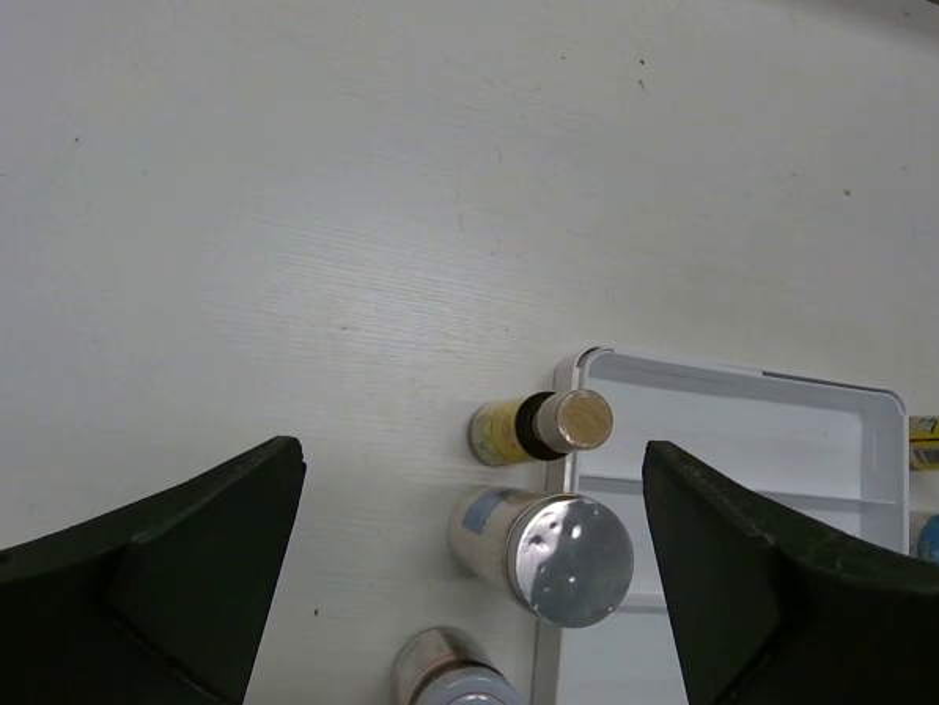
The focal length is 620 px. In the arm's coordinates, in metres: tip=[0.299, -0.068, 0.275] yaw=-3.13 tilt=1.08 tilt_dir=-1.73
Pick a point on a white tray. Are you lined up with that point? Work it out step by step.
White tray: pixel (823, 447)
Going straight down, the gripper lands at: (368, 476)
Error right in the picture ≈ 0.350 m
Error up in the picture ≈ 0.023 m
Picture right, in the arm's axes = (cos(yaw), sin(yaw)) = (cos(-3.13), sin(-3.13)) = (-1.000, -0.012)
Picture up, in the arm's axes = (-sin(yaw), cos(yaw)) = (0.012, -1.000)
Move = error right × picture right + error up × picture up = 0.350 × (-1.000, -0.012) + 0.023 × (0.012, -1.000) = (-0.350, -0.027) m
Target = tip + move = (0.299, -0.068) + (-0.350, -0.027) = (-0.051, -0.095) m
Length of the move = √((-0.350)² + (-0.027)²) = 0.351 m
Lined up (within 0.02 m)? 0.351 ≥ 0.02, so no
